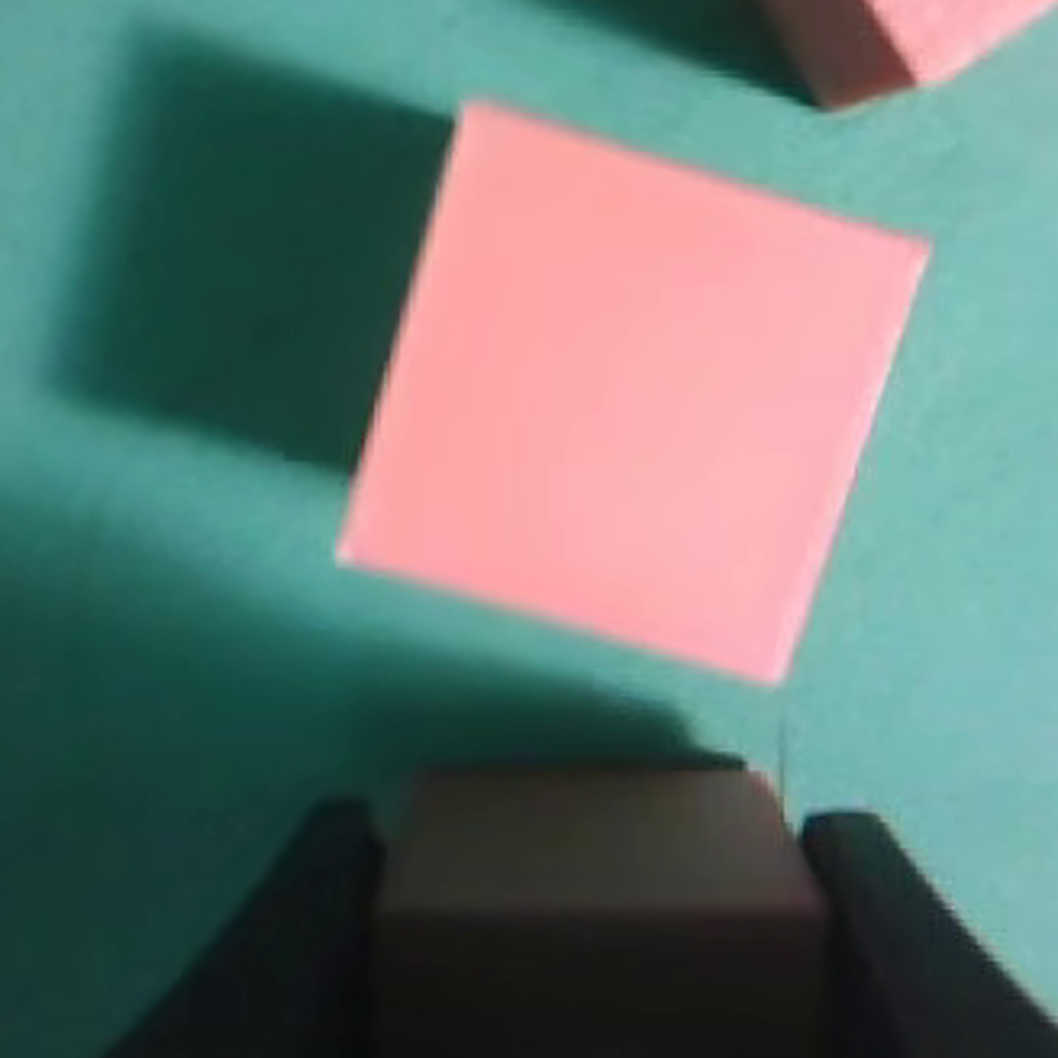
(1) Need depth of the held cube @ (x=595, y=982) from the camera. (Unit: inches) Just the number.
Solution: 3.8
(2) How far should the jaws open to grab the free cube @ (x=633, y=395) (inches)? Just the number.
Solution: 1.2
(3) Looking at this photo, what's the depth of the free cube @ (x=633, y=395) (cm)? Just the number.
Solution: 9.8
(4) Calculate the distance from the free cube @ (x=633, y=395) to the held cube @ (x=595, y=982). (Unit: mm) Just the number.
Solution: 36
